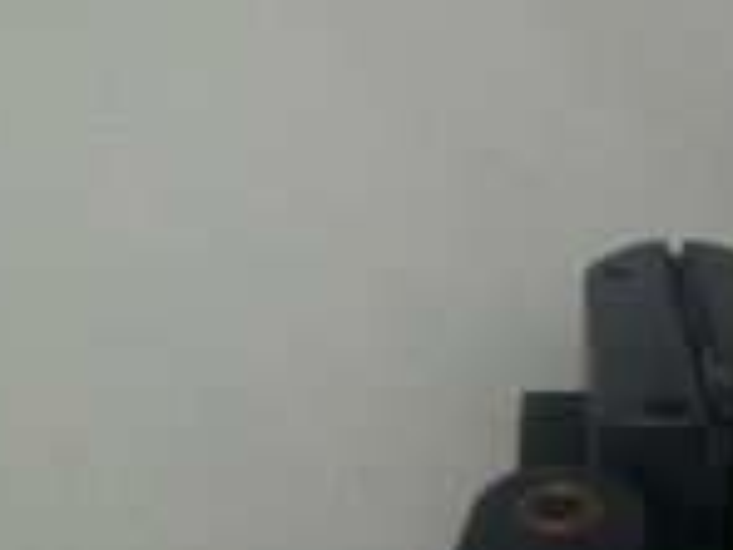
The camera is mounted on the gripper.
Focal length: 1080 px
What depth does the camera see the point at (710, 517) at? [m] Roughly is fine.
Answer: approx. 0.08 metres
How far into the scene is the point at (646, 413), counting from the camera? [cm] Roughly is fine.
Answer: approx. 8 centimetres
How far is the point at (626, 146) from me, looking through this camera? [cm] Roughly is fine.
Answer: approx. 13 centimetres
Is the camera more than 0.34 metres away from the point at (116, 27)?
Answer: no
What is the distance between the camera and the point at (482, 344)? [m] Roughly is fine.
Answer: approx. 0.13 metres
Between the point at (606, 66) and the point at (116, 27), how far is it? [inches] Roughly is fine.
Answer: approx. 3 inches
